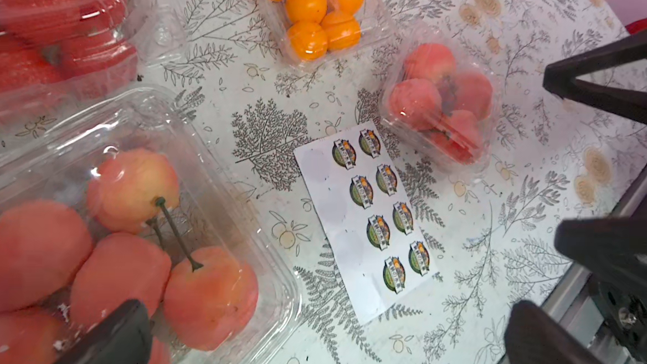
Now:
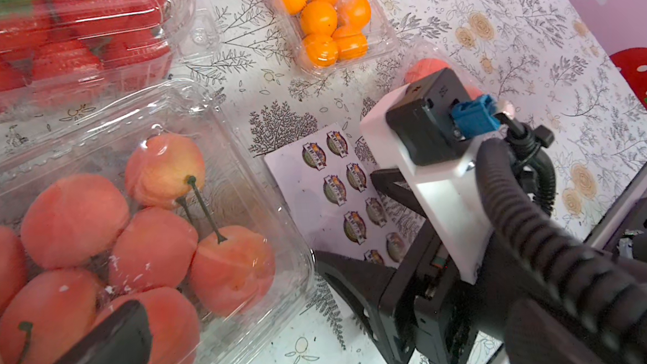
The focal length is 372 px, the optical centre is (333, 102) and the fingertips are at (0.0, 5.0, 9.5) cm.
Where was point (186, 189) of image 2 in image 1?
[154, 211]
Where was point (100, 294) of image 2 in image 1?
[56, 339]
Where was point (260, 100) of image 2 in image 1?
[243, 99]
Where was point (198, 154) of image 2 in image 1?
[168, 169]
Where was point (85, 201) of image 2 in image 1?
[37, 236]
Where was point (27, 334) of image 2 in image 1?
out of view
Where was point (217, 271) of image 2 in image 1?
[192, 302]
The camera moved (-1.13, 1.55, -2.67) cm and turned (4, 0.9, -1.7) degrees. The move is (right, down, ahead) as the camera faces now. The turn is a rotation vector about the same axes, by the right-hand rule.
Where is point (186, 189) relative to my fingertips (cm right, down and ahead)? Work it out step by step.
Match in image 1: (154, 211)
Lens distortion: small
Without the rotation = (154, 211) rotated by (-4, -0.9, 1.7) degrees = (139, 235)
Parallax in x = 139 - 186 = -47 px
Pixels from centre = 139 - 333 = -194 px
Depth = (focal length * move right - pixels from centre * move ahead) / parallax = (372 * (-1.13) - (-194) * (-2.67)) / (-47) = (-420.36 - 517.98) / (-47) = -938.34 / (-47) = 20.0 cm
Right of the camera ~ -7.9 cm
Down from the camera ~ 4.3 cm
From the fingertips = (right, down, depth) - fingertips = (-7.9, 4.3, 20.0) - (0.0, 5.0, 9.5) = (-7.9, -0.7, 10.5) cm
Would the fingertips close on that exact spot? no
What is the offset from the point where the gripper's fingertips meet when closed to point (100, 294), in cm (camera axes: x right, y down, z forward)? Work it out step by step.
Match in image 1: (56, 339)
Lens distortion: small
Without the rotation = (56, 339) rotated by (-4, -0.9, 1.7) degrees = (25, 371)
Parallax in y = 371 - 294 = 77 px
Pixels from centre = 371 - 102 = 269 px
Depth = (focal length * move down - pixels from centre * move ahead) / parallax = (372 * 1.55 - 269 * (-2.67)) / 77 = (576.6 - (-718.23)) / 77 = 1294.83 / 77 = 16.8 cm
Right of the camera ~ -10.5 cm
Down from the camera ~ 8.1 cm
From the fingertips = (right, down, depth) - fingertips = (-10.5, 8.1, 16.8) - (0.0, 5.0, 9.5) = (-10.5, 3.1, 7.3) cm
Would the fingertips close on that exact spot? no
